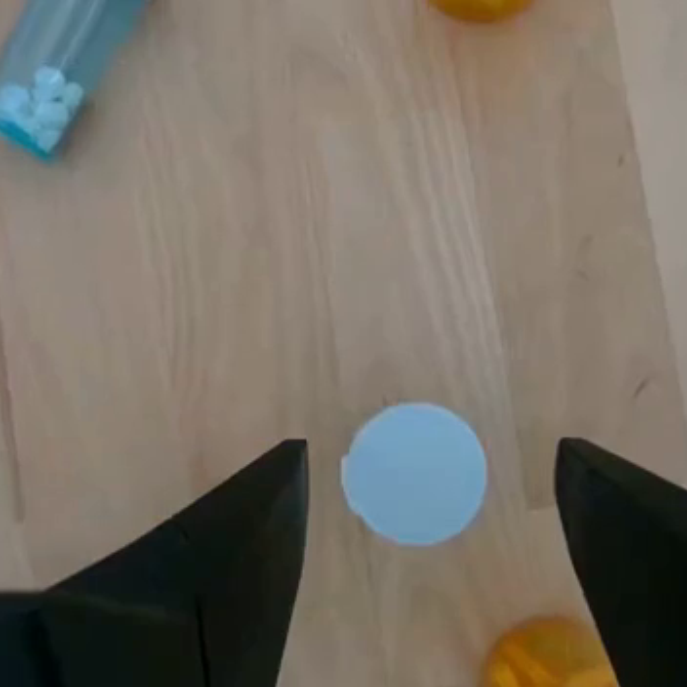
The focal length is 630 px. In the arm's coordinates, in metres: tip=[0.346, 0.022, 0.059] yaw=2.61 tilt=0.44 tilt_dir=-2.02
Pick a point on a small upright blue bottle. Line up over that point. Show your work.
Small upright blue bottle: at (414, 471)
Going straight down, the gripper lands at: (427, 457)
Gap right in the image ≈ -0.002 m
Gap up in the image ≈ -0.002 m
Image right, in the arm's axes = (cos(yaw), sin(yaw)) = (cos(2.61), sin(2.61)) = (-0.862, 0.507)
Image up, in the arm's axes = (-sin(yaw), cos(yaw)) = (-0.507, -0.862)
Move = gap right × image right + gap up × image up = -0.002 × (-0.862, 0.507) + (-0.002) × (-0.507, -0.862) = (0.003, 0.001) m
Target = tip + move = (0.346, 0.022) + (0.003, 0.001) = (0.349, 0.023) m
Length of the move = √(0.003² + 0.001²) = 0.003 m
Already lined up (within 0.02 m)? 0.003 < 0.02, so yes
